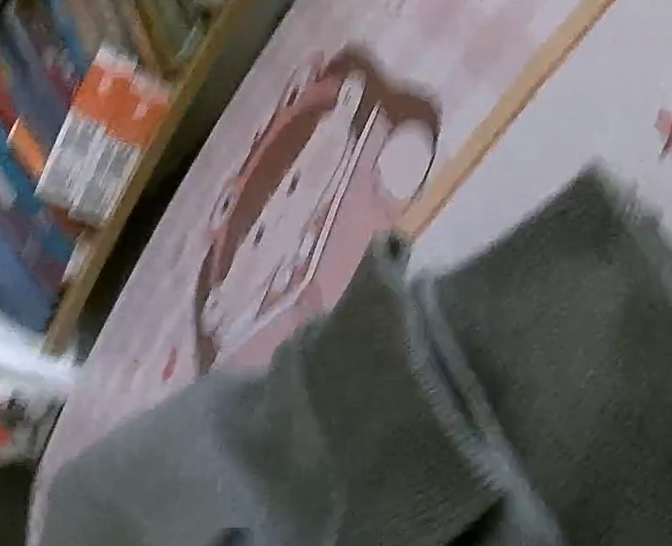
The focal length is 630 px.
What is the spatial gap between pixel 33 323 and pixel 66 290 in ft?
0.237

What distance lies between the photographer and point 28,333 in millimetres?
721

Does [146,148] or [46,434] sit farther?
[46,434]

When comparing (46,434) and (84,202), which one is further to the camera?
(46,434)

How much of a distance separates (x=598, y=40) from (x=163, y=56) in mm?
469

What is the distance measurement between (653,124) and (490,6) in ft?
0.381

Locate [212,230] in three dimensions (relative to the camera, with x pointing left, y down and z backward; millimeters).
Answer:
(85, -31, -439)

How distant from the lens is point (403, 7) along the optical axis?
1.038 ft

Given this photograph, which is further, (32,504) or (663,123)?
(32,504)

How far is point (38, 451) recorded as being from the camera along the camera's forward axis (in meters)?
0.824

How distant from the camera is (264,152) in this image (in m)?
0.404

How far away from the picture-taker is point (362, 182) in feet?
0.925

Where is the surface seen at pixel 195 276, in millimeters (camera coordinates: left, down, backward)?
(95, 1, -431)

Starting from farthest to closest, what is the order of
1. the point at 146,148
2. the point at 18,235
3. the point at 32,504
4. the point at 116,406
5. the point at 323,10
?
the point at 32,504
the point at 18,235
the point at 146,148
the point at 116,406
the point at 323,10

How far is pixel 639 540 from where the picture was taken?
97 mm

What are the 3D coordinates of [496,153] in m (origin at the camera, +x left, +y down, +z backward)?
(-0.054, -0.042, -0.211)

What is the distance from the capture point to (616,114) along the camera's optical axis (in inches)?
6.71

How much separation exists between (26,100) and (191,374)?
0.380 m

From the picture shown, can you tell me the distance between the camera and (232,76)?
23.51 inches

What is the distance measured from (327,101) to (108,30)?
319 millimetres

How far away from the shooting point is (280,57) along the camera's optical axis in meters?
0.458

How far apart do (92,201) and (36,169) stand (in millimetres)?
83

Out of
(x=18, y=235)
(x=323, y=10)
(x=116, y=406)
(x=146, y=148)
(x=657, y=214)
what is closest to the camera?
(x=657, y=214)
